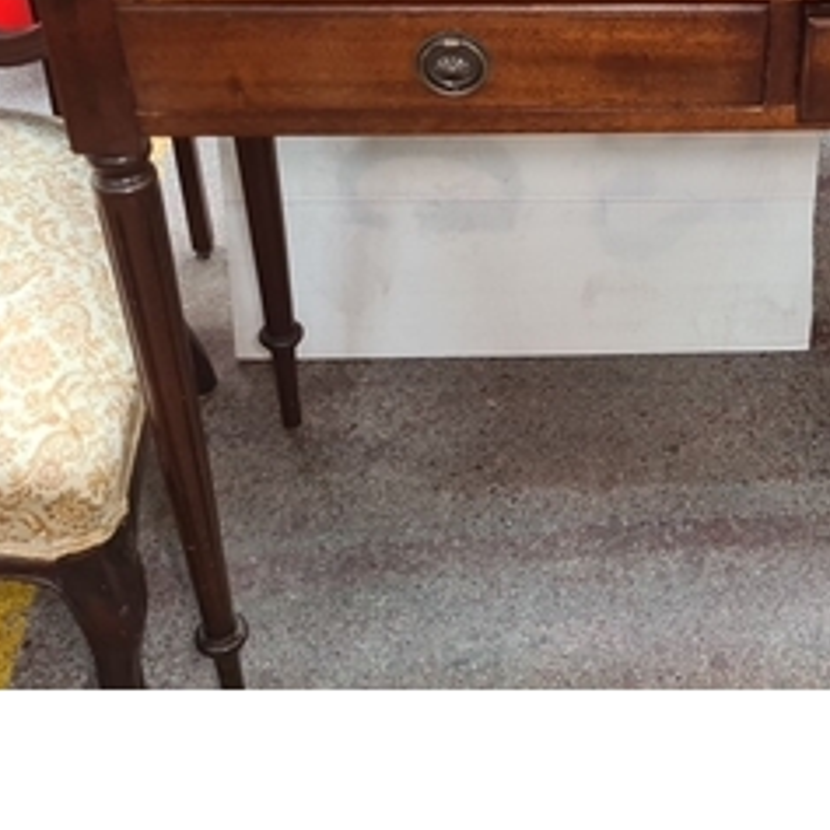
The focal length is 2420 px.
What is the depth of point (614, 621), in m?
2.091
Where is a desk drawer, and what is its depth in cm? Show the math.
Pixel: (439, 61)
Opposite edges: (131, 68), (761, 61)
Size in the image = √((761 - 131)² + (68 - 61)²) = 630 px
Actual size ≈ 41.3 cm
Depth = focal length · actual size / size in the image = 2420 · 41.3 / 630 = 158.6 cm
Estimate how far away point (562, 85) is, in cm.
160.7
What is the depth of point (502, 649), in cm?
205.8
